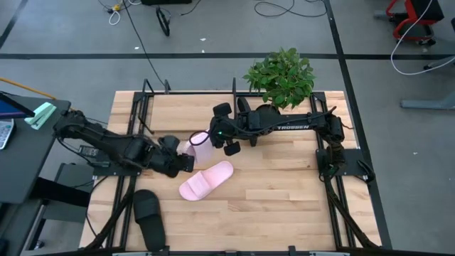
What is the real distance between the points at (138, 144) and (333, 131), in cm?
57.7
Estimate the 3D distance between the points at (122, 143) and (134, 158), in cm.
5.6
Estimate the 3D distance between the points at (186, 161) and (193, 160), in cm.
2.3
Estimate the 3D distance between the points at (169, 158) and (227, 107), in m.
0.286
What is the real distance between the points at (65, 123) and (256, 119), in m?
0.581
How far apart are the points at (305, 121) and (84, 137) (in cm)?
71.1
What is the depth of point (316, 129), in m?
0.667
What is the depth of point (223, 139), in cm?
78.1
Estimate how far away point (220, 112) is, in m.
0.798
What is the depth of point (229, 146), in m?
0.823
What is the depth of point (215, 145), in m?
0.780
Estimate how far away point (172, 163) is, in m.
0.655
